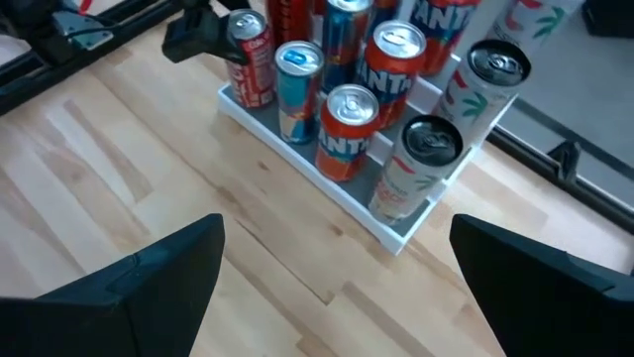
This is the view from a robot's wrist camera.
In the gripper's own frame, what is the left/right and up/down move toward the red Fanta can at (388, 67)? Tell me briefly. About 0.063 m right and 0.044 m up.
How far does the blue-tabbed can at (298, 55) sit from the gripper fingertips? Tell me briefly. Around 0.286 m to the blue-tabbed can at (298, 55).
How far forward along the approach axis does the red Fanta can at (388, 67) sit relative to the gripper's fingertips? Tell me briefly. About 0.251 m along the axis.
